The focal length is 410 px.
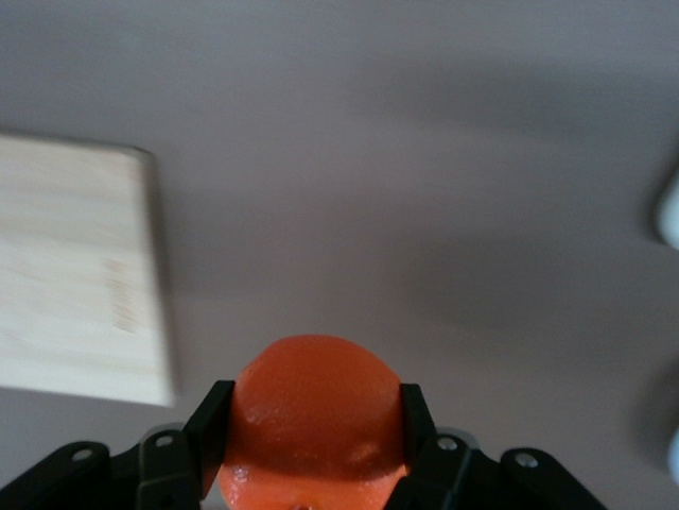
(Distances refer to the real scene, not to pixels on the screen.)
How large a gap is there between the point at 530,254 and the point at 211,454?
10.40 inches

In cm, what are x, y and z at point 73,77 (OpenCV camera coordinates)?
(-17.1, -11.6, 25.9)

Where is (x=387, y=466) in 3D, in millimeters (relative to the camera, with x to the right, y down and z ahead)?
(14, 64, 127)

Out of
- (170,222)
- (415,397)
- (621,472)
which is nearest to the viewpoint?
(415,397)

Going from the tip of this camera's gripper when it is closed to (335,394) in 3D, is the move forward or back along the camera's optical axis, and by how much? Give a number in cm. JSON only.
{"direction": "back", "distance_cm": 3.6}

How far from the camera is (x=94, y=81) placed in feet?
0.852

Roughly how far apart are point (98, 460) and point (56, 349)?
0.316m

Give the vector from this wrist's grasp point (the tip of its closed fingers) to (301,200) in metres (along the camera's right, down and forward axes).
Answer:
(-0.019, -0.105, 0.130)

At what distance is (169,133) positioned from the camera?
0.274 metres

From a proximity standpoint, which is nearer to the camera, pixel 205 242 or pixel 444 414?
pixel 205 242

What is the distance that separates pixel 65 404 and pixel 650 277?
1.766 feet

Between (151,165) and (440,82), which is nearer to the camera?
(440,82)

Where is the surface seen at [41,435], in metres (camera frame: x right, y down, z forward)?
(-0.317, 0.185, 0.430)

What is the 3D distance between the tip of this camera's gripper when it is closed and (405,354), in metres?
0.207

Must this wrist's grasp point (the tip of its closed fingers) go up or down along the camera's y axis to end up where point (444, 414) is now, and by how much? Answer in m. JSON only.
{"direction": "down", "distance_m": 0.087}

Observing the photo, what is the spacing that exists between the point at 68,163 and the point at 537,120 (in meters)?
0.310

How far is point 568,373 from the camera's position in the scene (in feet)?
1.195

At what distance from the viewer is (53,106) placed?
10.55 inches

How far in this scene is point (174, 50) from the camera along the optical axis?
0.250 meters

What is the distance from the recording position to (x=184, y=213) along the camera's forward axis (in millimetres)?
302

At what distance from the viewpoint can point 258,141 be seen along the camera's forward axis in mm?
275

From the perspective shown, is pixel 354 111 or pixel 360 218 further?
pixel 360 218

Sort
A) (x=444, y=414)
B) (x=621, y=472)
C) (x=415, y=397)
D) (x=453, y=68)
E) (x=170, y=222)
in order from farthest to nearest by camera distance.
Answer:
1. (x=621, y=472)
2. (x=444, y=414)
3. (x=170, y=222)
4. (x=453, y=68)
5. (x=415, y=397)

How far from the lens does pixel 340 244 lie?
0.311 m

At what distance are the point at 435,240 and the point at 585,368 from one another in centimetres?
19.0

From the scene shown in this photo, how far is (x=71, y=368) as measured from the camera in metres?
0.367

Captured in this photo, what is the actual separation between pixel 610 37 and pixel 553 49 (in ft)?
0.105
